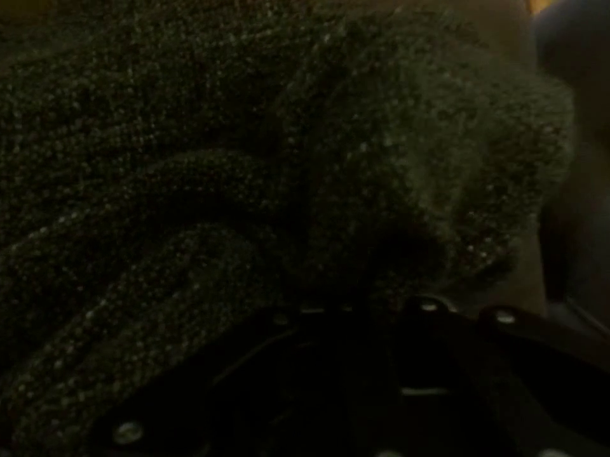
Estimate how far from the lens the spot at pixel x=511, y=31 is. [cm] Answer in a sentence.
In this image, the depth of the spot at pixel x=511, y=31 is roughly 45.6 cm.
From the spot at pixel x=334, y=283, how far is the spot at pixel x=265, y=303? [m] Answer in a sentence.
The distance of the spot at pixel x=334, y=283 from the spot at pixel x=265, y=303 is about 0.020 m.
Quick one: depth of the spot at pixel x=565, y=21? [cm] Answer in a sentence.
The range from the camera to the spot at pixel x=565, y=21 is 47.3 cm.
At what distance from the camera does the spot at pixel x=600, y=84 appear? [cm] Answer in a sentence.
The distance between the lens and the spot at pixel x=600, y=84 is 42.4 cm.
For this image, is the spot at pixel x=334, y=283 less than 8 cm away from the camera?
Nope.
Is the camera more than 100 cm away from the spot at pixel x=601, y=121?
Nope.
